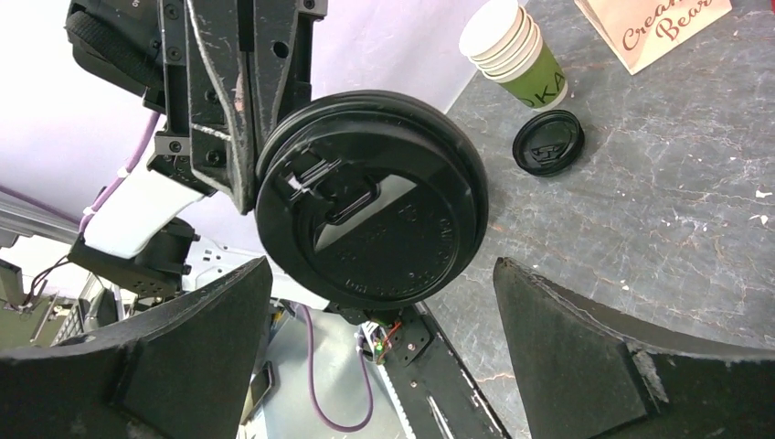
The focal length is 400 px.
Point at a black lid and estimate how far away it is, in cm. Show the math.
Location: (550, 137)
Edge pixels: (516, 162), (579, 124)
Span in pixels = sqrt((579 - 516)^2 + (162 - 124)^2) = 74 px
Actual span: about 9.2 cm
Distance from the camera = focal length * actual span / span in pixels = 400 * 9.2 / 74 = 49.7 cm
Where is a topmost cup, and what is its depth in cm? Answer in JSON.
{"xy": [491, 29], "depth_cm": 49.7}
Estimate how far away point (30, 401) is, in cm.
5.1
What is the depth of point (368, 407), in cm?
62.7
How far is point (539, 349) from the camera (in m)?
0.106
